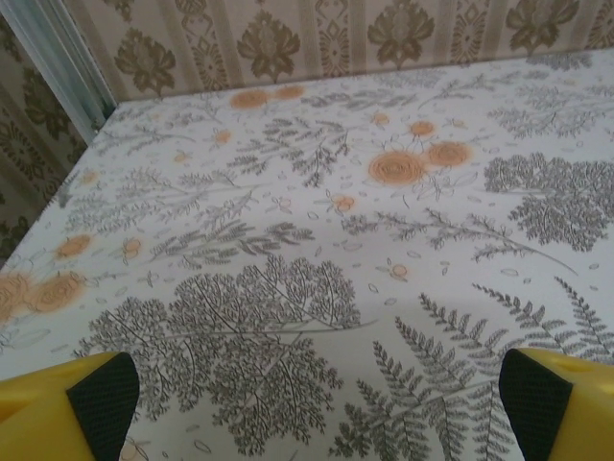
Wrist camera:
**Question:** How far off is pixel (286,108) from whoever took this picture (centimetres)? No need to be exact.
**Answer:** Pixel (286,108) appears at a camera distance of 36 centimetres.

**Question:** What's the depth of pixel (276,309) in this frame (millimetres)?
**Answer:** In camera coordinates, pixel (276,309) has a depth of 206 millimetres.

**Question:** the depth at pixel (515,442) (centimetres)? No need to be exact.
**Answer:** The distance between the lens and pixel (515,442) is 15 centimetres.

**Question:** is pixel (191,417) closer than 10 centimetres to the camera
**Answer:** No.

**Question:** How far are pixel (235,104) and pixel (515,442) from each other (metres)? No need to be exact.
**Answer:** The vector from pixel (235,104) to pixel (515,442) has a length of 0.35 metres.

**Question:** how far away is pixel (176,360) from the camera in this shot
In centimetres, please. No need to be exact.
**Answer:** Pixel (176,360) sits 19 centimetres from the camera.

